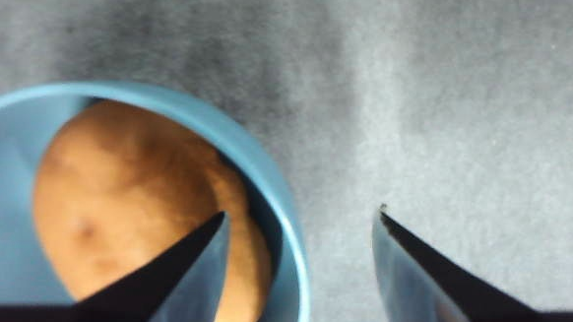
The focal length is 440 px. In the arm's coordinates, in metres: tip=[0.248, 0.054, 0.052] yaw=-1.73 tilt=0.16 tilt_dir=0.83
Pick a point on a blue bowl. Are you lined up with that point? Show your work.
Blue bowl: pixel (24, 118)
Where the gripper would land: (305, 222)
Error right in the picture ≈ -0.081 m
Error up in the picture ≈ 0.031 m
Picture right, in the arm's axes = (cos(yaw), sin(yaw)) = (cos(-1.73), sin(-1.73)) = (-0.159, -0.987)
Picture up, in the arm's axes = (-sin(yaw), cos(yaw)) = (0.987, -0.159)
Move = error right * picture right + error up * picture up = -0.081 * (-0.159, -0.987) + 0.031 * (0.987, -0.159) = (0.043, 0.075) m
Goal = tip + move = (0.248, 0.054) + (0.043, 0.075) = (0.291, 0.129) m
Length of the move = sqrt(0.043^2 + 0.075^2) = 0.086 m
Lined up (within 0.02 m)? 0.086 >= 0.02, so no
